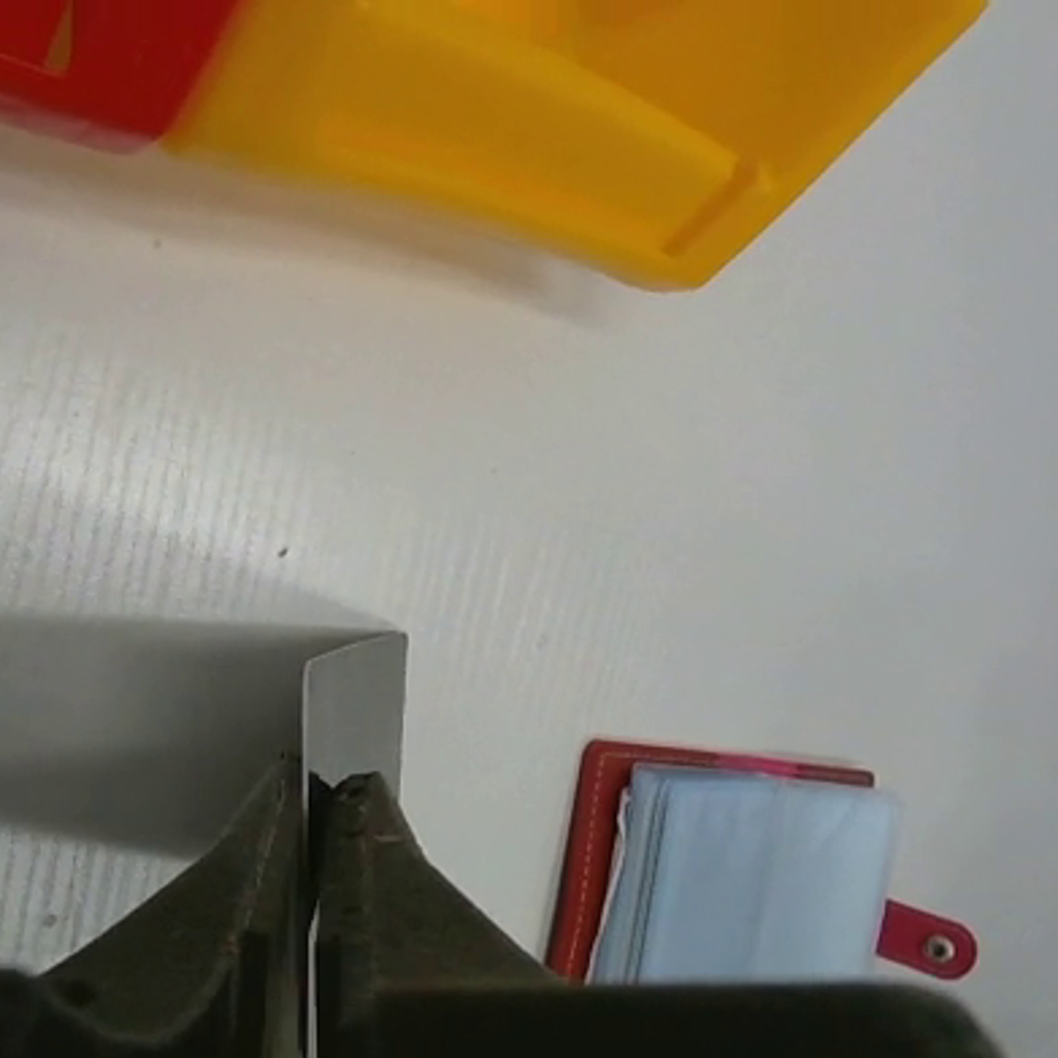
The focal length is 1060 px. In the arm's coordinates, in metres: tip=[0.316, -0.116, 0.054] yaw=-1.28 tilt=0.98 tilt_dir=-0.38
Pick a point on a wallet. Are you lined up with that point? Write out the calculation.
Wallet: pixel (737, 872)
Where the gripper would land if lowered straight down: (182, 746)
Gap right in the image ~ 0.166 m
Gap up in the image ~ -0.062 m
Image right, in the arm's axes = (cos(yaw), sin(yaw)) = (cos(-1.28), sin(-1.28)) = (0.287, -0.958)
Image up, in the arm's axes = (-sin(yaw), cos(yaw)) = (0.958, 0.287)
Move = gap right * image right + gap up * image up = 0.166 * (0.287, -0.958) + (-0.062) * (0.958, 0.287) = (-0.012, -0.177) m
Goal = tip + move = (0.316, -0.116) + (-0.012, -0.177) = (0.304, -0.293) m
Distance to move = sqrt((-0.012)**2 + (-0.177)**2) = 0.177 m
Lined up (within 0.02 m)? 0.177 >= 0.02, so no
